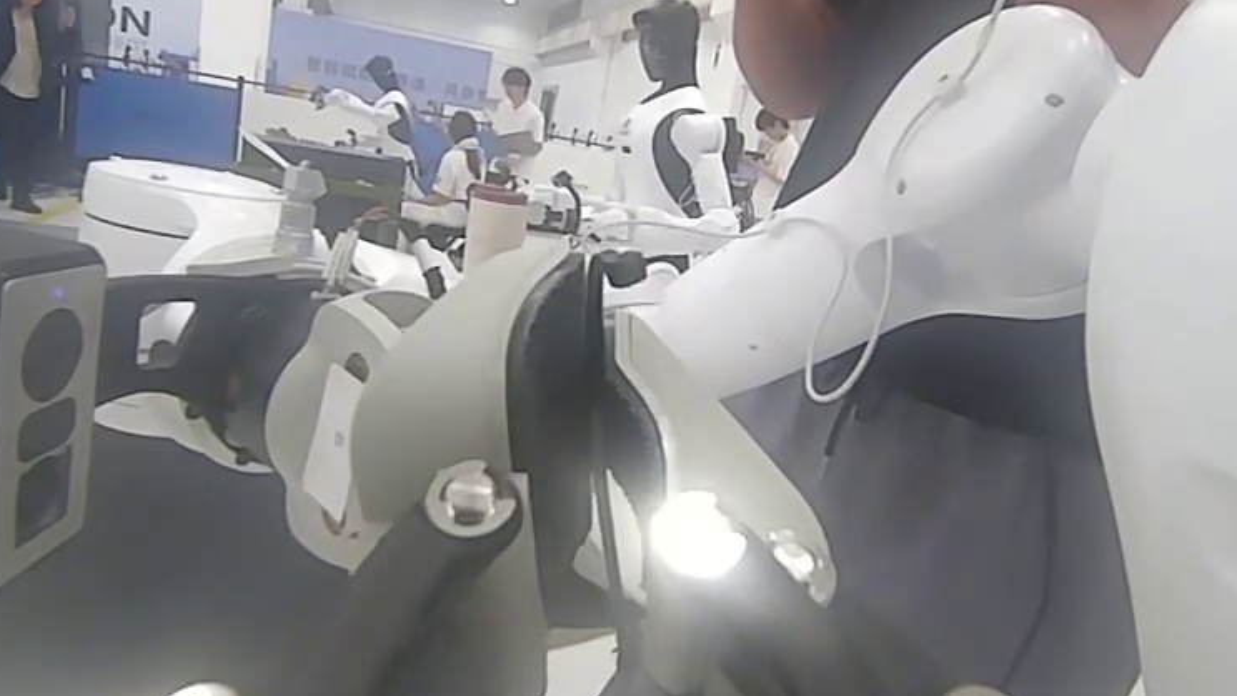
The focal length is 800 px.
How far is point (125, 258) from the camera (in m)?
0.286
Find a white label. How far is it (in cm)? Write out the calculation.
Location: (328, 477)
Endpoints: (323, 508), (340, 368)
Apparent size = sqrt((340 - 323)^2 + (508 - 368)^2) = 141 px
Actual size ≈ 3.9 cm
Depth = focal length * actual size / apparent size = 800 * 3.9 / 141 = 22.1 cm
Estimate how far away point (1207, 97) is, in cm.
22.7
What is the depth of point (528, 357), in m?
0.118
